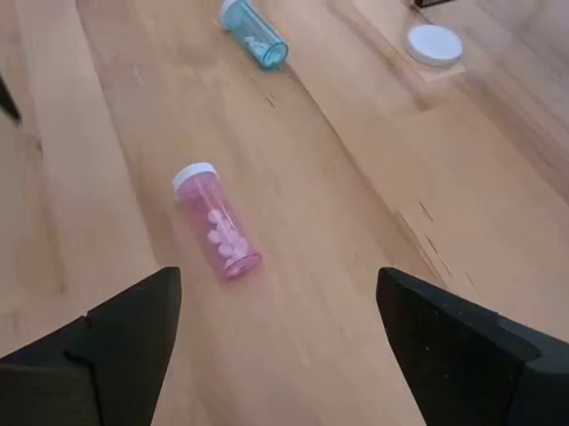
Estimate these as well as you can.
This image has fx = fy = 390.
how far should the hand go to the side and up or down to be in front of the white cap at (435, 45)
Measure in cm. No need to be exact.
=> 14 cm right and 8 cm up
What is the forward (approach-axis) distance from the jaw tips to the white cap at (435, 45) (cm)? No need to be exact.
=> 24 cm
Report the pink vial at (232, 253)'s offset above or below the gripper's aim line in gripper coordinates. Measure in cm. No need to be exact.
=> 4 cm down
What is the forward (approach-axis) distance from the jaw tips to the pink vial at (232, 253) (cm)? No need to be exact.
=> 9 cm
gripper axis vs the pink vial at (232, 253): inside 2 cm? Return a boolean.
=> false
